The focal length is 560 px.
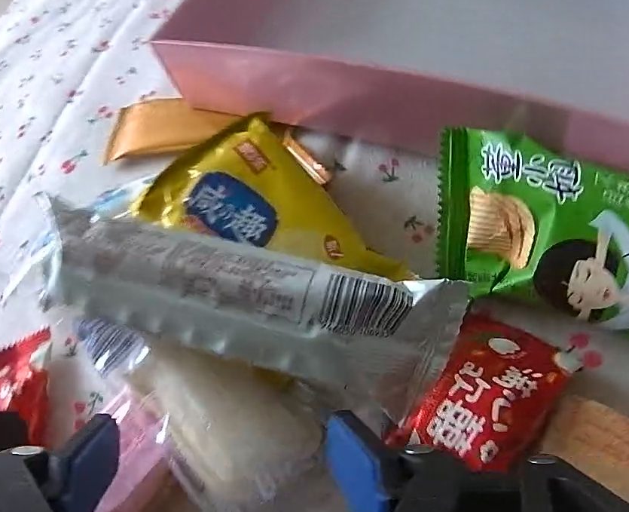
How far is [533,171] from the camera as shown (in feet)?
0.57

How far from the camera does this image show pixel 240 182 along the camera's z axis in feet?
0.68

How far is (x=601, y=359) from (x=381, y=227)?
0.10 meters

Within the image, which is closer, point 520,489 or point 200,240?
point 520,489

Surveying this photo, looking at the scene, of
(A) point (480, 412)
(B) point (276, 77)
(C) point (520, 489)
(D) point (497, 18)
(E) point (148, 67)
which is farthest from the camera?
(E) point (148, 67)

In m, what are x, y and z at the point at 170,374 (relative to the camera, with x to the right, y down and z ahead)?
(-0.047, 0.039, 0.180)

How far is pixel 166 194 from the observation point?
0.21 metres

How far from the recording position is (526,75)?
0.26 metres

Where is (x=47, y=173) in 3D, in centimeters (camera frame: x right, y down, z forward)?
(-16.0, -5.2, 31.2)

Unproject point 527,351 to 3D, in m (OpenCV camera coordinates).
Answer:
(0.071, 0.030, 0.175)

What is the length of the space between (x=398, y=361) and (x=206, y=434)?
2.54 inches

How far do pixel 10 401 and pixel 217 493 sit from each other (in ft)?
0.36

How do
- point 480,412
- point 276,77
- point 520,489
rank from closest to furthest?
point 520,489
point 480,412
point 276,77

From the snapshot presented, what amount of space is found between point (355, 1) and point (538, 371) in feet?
0.78

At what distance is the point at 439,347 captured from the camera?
17.5cm

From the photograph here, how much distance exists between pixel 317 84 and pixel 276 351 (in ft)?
0.37

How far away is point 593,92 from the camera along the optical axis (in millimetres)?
240

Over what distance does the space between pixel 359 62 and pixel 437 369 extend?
114 millimetres

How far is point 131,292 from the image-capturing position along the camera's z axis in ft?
0.57

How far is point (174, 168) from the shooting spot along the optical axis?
212mm

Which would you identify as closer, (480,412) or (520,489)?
(520,489)

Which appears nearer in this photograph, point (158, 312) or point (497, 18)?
point (158, 312)

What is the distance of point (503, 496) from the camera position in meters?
0.08
